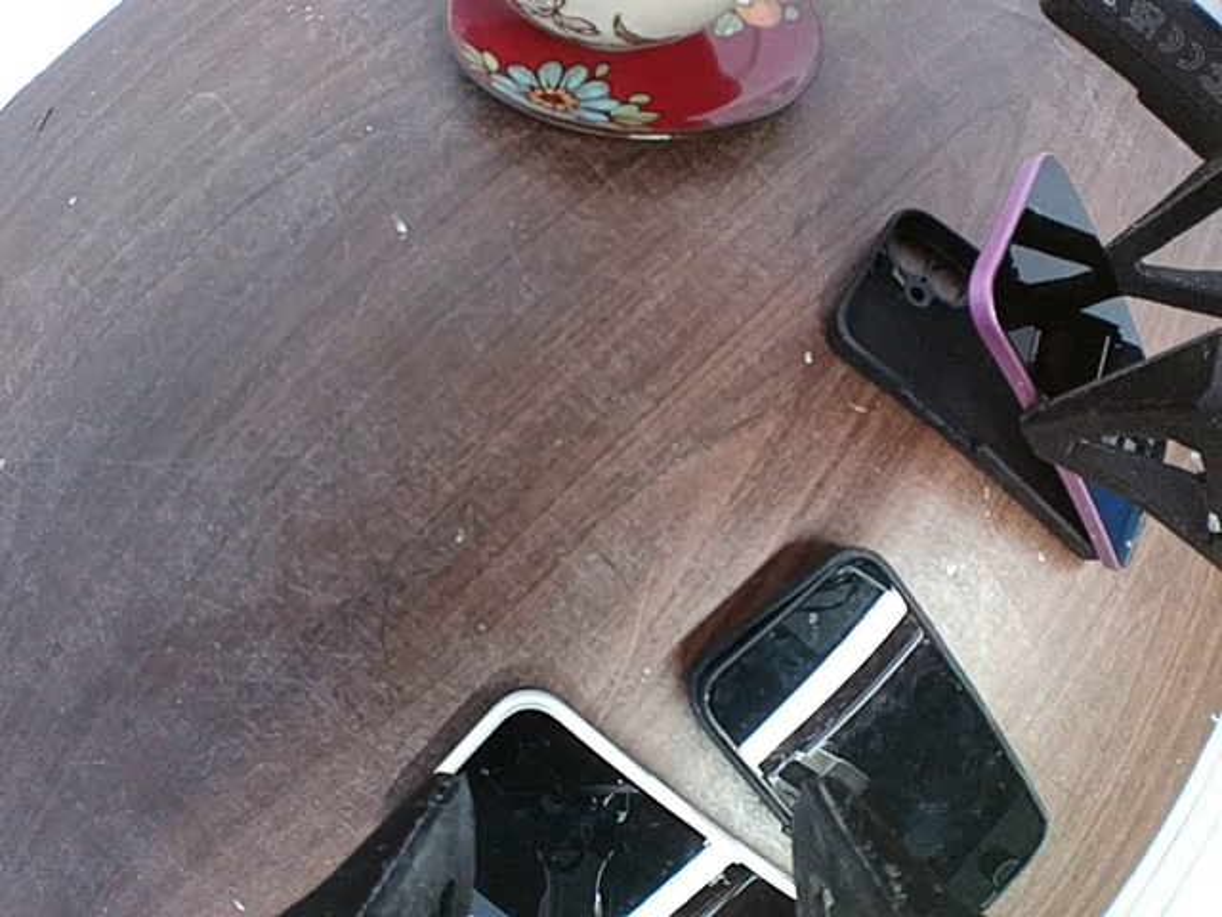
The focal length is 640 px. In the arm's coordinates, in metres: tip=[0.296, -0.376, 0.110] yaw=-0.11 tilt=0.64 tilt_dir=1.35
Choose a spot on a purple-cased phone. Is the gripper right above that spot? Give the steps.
Purple-cased phone: pixel (1093, 520)
Going straight down, the gripper lands at: (607, 717)
Error right in the image ~ 0.166 m
Error up in the image ~ 0.057 m
Image right, in the arm's axes = (cos(yaw), sin(yaw)) = (cos(-0.11), sin(-0.11)) = (0.994, -0.110)
Image up, in the arm's axes = (-sin(yaw), cos(yaw)) = (0.110, 0.994)
Move = error right * image right + error up * image up = 0.166 * (0.994, -0.110) + 0.057 * (0.110, 0.994) = (0.171, 0.038) m
New position = tip + move = (0.296, -0.376) + (0.171, 0.038) = (0.467, -0.338) m
Length of the move = sqrt(0.171**2 + 0.038**2) = 0.175 m
Lined up (within 0.02 m)? 0.175 >= 0.02, so no
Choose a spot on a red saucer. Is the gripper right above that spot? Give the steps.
Red saucer: pixel (732, 75)
Going straight down, the gripper lands at: (607, 717)
Error right in the image ~ 0.046 m
Error up in the image ~ 0.239 m
Image right, in the arm's axes = (cos(yaw), sin(yaw)) = (cos(-0.11), sin(-0.11)) = (0.994, -0.110)
Image up, in the arm's axes = (-sin(yaw), cos(yaw)) = (0.110, 0.994)
Move = error right * image right + error up * image up = 0.046 * (0.994, -0.110) + 0.239 * (0.110, 0.994) = (0.072, 0.233) m
New position = tip + move = (0.296, -0.376) + (0.072, 0.233) = (0.368, -0.143) m
Length of the move = sqrt(0.072**2 + 0.233**2) = 0.244 m
Lined up (within 0.02 m)? 0.244 >= 0.02, so no
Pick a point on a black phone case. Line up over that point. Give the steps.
Black phone case: pixel (913, 342)
Going straight down, the gripper lands at: (607, 717)
Error right in the image ~ 0.109 m
Error up in the image ~ 0.126 m
Image right, in the arm's axes = (cos(yaw), sin(yaw)) = (cos(-0.11), sin(-0.11)) = (0.994, -0.110)
Image up, in the arm's axes = (-sin(yaw), cos(yaw)) = (0.110, 0.994)
Move = error right * image right + error up * image up = 0.109 * (0.994, -0.110) + 0.126 * (0.110, 0.994) = (0.122, 0.113) m
New position = tip + move = (0.296, -0.376) + (0.122, 0.113) = (0.418, -0.263) m
Length of the move = sqrt(0.122**2 + 0.113**2) = 0.166 m
Lined up to begin with (within 0.02 m)? 0.166 >= 0.02, so no
